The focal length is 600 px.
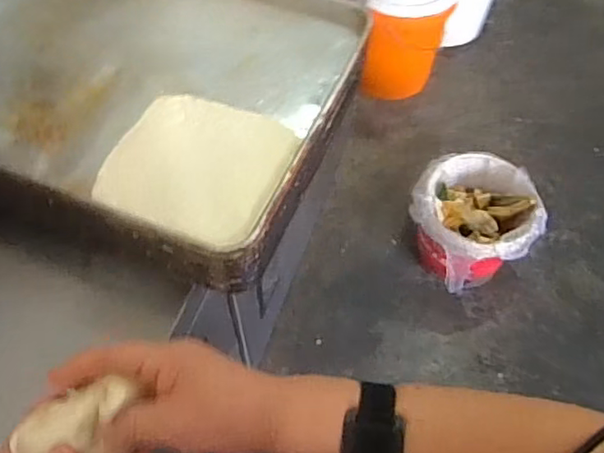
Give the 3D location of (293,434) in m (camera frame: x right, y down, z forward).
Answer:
(-0.005, 0.120, 0.353)

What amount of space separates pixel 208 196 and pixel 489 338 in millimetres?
1097

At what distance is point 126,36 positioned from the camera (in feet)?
2.552

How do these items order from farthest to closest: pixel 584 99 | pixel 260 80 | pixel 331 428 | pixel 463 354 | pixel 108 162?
pixel 584 99
pixel 463 354
pixel 260 80
pixel 108 162
pixel 331 428

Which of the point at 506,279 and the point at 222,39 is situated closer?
the point at 222,39

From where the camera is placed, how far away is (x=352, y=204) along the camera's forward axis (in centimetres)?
170.0

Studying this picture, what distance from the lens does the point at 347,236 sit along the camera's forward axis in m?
1.685

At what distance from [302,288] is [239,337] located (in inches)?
22.06

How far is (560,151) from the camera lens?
1833 mm

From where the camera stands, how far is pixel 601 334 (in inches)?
59.19

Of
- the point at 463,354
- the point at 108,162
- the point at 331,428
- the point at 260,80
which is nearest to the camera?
the point at 331,428

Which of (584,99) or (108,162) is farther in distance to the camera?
(584,99)

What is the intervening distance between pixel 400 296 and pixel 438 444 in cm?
122.2

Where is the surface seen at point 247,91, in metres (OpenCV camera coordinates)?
(-0.067, -0.166, 0.734)

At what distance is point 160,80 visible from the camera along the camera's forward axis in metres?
0.740

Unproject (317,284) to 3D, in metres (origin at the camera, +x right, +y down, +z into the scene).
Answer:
(0.039, 0.149, 1.595)

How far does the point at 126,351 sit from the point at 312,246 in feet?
4.138

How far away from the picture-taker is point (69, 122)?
2.293 ft

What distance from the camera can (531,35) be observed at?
2.053m

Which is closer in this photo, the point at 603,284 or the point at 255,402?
the point at 255,402

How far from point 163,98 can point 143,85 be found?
36 mm

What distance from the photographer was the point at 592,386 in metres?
1.424

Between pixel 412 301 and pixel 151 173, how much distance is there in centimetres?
104.4
